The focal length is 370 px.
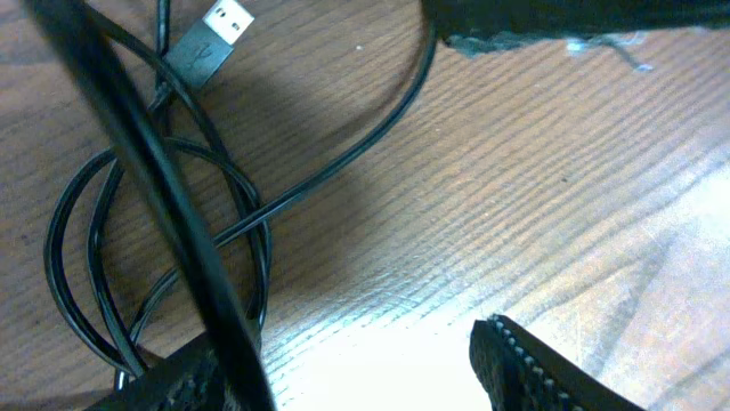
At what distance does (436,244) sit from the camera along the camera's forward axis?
0.153 m

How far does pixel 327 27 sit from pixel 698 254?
20.4cm

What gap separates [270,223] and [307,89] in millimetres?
54

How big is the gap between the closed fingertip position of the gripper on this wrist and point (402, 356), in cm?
6.1

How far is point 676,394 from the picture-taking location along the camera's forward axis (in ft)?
0.566

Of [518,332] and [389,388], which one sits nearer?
[518,332]

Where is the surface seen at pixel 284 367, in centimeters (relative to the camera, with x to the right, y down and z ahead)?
(-3.1, 6.1, 13.9)

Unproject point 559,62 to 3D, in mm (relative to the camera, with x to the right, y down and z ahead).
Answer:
(88, -66, 169)

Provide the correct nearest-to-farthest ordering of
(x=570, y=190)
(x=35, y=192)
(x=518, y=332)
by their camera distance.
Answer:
(x=518, y=332), (x=35, y=192), (x=570, y=190)

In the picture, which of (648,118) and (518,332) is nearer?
(518,332)

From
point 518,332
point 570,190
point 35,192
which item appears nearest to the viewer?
point 518,332

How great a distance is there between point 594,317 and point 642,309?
1.04 inches

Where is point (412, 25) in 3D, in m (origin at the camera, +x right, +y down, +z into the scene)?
(0.019, -0.076, 0.156)

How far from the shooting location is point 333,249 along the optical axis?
14.5 centimetres

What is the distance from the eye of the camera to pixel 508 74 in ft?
0.538

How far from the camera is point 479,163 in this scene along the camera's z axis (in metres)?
0.159

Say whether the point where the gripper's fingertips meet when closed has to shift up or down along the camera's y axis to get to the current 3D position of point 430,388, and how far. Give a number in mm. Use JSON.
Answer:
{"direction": "down", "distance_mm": 41}

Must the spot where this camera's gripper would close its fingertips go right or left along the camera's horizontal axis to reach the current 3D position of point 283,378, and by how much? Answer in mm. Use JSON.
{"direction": "left", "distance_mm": 31}

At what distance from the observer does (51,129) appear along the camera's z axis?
128 mm

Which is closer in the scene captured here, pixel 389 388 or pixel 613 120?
pixel 389 388

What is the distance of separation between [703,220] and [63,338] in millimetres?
278

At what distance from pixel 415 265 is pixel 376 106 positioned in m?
0.067

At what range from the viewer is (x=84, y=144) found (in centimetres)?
12.9

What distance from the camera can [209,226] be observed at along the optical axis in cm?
13.6

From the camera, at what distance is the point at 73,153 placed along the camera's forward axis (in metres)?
0.129

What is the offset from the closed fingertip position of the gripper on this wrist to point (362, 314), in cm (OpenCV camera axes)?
(-0.1, 0.9, 5.1)

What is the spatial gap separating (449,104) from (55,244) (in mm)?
156
